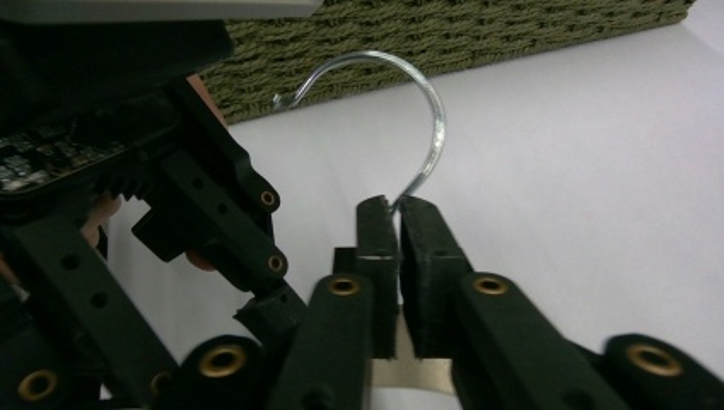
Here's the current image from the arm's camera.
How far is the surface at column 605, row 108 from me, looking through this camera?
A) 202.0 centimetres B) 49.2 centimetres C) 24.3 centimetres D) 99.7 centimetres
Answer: C
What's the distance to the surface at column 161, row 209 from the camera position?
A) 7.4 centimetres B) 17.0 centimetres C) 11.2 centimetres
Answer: C
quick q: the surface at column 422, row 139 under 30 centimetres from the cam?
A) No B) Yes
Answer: B
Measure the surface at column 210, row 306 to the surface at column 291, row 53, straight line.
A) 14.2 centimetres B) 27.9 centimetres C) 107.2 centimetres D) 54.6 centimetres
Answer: A
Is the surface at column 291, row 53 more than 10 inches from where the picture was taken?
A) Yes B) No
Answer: B
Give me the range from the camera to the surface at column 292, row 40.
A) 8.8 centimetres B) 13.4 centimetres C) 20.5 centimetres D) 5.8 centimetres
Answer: C
